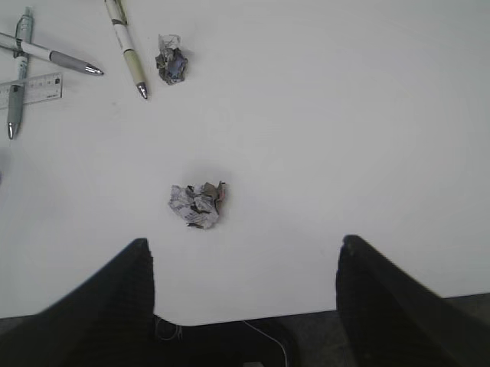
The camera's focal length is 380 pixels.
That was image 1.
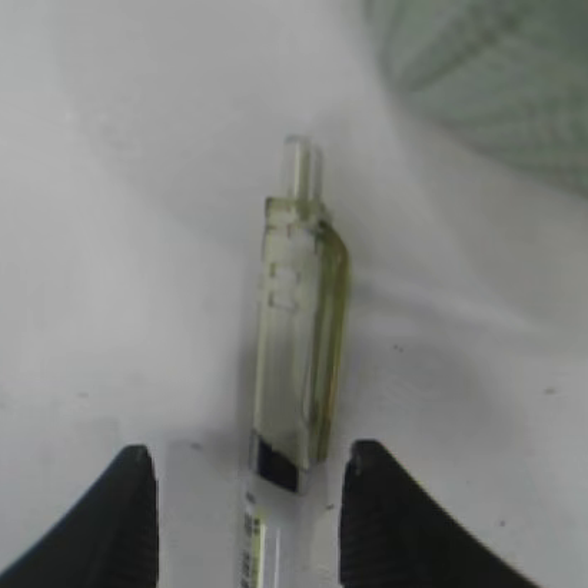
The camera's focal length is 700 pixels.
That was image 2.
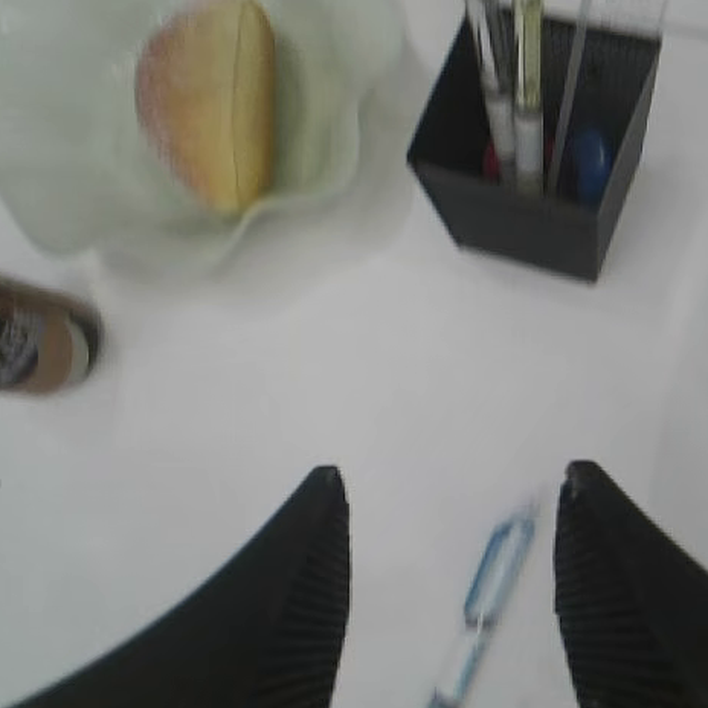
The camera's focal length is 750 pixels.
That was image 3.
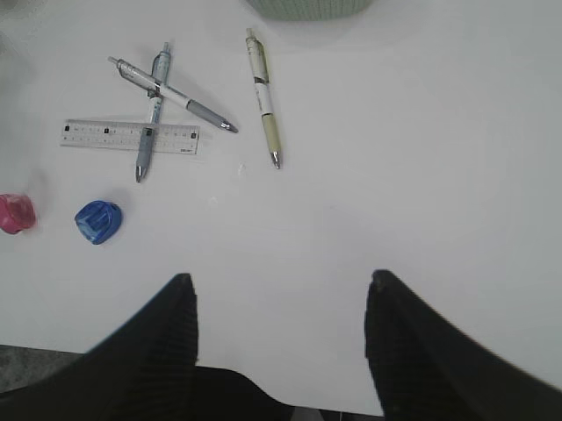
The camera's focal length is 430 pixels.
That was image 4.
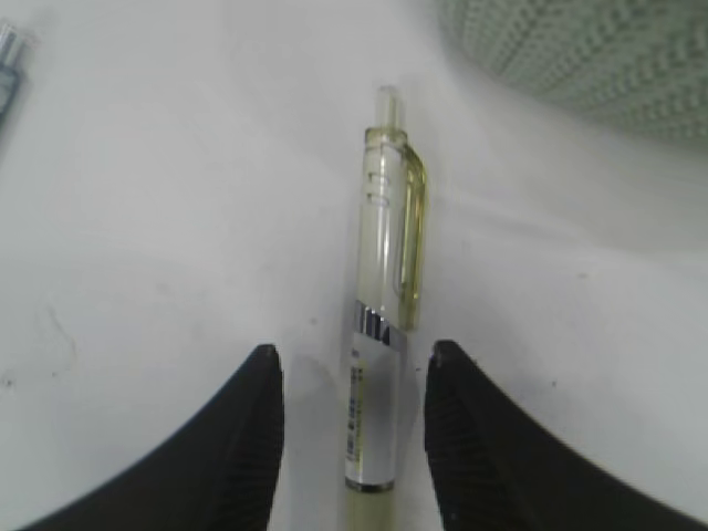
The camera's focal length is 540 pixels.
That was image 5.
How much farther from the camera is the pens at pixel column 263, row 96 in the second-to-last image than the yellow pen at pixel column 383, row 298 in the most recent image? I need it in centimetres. 29.8 centimeters
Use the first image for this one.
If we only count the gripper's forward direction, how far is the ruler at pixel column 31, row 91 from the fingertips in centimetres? 29.6 centimeters
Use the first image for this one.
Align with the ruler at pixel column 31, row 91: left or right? Left
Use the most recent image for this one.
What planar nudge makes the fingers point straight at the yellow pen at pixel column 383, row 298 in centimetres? 0.8 centimeters right / 0.9 centimeters up
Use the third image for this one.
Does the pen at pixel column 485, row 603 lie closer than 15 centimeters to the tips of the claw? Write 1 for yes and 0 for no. 0
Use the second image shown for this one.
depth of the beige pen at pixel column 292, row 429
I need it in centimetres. 12.6 centimeters
